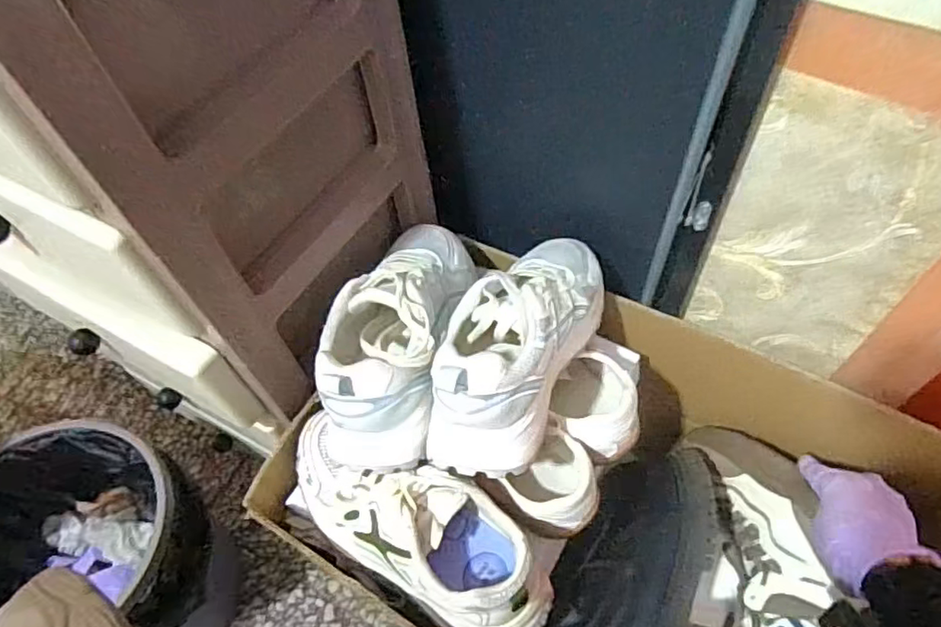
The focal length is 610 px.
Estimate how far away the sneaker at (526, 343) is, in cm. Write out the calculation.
Edges: (568, 238), (451, 470)
Physical span across the view ~ 20.9 cm
Span in pixels = sqrt((568 - 451)**2 + (470 - 238)**2) = 260 px
Distance from the camera = focal length * physical span / span in pixels = 610 * 20.9 / 260 = 49.0 cm
